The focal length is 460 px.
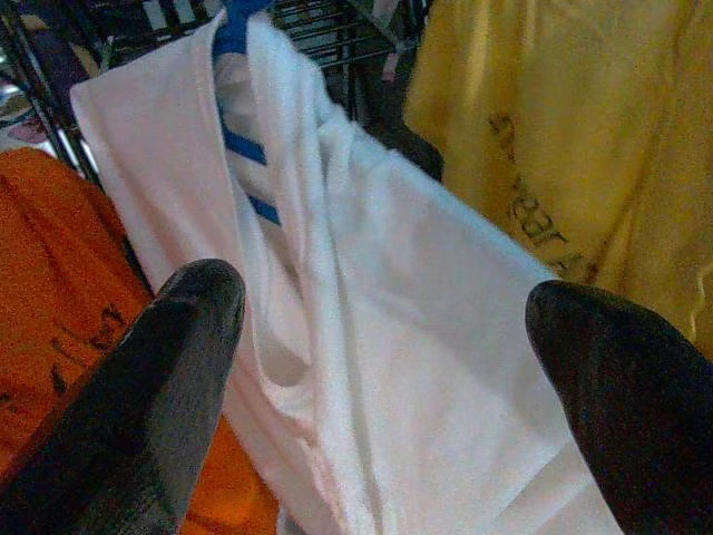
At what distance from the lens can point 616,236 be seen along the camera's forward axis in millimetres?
307

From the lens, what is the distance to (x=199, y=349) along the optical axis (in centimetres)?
7.3

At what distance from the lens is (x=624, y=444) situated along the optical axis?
2.78 inches

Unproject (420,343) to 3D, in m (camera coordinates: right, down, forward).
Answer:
(0.027, 0.034, 0.201)

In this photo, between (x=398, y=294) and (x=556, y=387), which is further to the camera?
(x=398, y=294)

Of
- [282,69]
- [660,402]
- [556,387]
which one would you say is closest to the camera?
[660,402]

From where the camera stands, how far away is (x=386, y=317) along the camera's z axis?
20.2cm

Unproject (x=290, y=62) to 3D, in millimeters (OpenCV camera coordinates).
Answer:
(-25, -74, 164)

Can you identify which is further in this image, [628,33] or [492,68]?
[492,68]

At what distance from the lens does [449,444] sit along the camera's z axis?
0.206 meters

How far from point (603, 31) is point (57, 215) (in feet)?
1.123

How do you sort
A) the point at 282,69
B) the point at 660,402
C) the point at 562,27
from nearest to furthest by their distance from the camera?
the point at 660,402 → the point at 282,69 → the point at 562,27

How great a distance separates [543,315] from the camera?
96 millimetres

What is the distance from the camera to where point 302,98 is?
16.7 cm

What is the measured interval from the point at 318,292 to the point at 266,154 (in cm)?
6.2

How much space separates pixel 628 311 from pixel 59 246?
0.308 m

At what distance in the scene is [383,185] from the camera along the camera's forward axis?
0.592 feet

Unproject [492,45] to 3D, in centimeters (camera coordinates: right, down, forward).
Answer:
(9.6, -15.9, 32.2)

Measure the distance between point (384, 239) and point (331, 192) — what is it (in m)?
0.029

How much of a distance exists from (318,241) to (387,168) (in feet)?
0.138

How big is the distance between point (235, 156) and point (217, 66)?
0.038m

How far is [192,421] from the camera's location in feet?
0.233

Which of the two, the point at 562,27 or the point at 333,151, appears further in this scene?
the point at 562,27
